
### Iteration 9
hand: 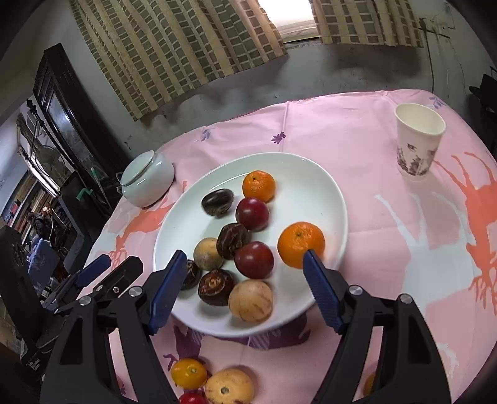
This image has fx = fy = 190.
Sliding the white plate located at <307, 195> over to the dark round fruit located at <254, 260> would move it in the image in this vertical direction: down.

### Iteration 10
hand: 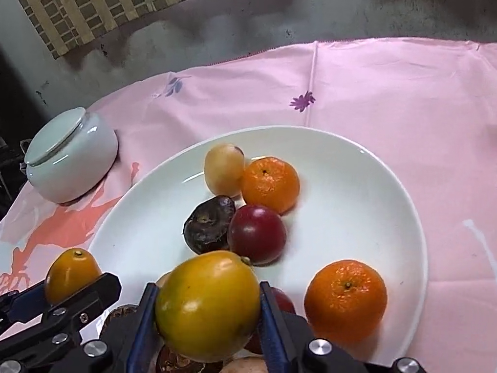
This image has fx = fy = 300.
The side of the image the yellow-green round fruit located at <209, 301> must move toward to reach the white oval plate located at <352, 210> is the right.
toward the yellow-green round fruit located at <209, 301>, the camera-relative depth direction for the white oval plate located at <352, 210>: closer
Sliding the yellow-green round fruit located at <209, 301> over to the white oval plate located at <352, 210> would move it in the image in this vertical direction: up.
